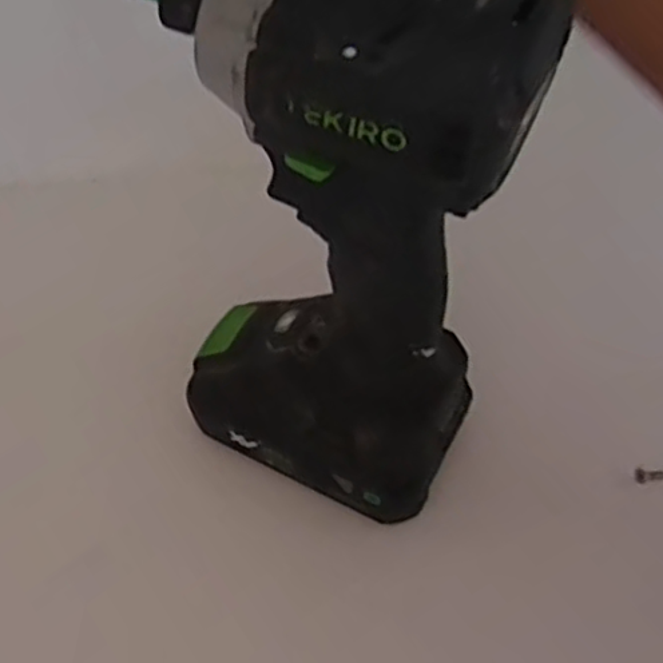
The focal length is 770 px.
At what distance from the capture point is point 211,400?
36.8cm

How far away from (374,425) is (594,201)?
172mm

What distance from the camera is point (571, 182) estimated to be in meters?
0.413

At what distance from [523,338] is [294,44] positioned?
300 millimetres

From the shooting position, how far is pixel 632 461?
18.66 inches

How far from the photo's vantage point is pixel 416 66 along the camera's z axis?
0.662ft

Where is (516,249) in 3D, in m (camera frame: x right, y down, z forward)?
(0.094, -0.047, 0.448)

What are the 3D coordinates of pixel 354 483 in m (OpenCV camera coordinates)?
(0.006, 0.065, 0.348)

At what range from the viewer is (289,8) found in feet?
0.679

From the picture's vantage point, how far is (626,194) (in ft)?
1.319

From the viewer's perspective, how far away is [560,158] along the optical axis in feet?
1.337

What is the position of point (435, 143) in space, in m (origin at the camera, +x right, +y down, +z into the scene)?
(0.024, -0.050, 0.210)

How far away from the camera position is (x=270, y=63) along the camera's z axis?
213 millimetres

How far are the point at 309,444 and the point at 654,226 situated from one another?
0.197m

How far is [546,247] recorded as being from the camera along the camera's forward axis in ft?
1.449
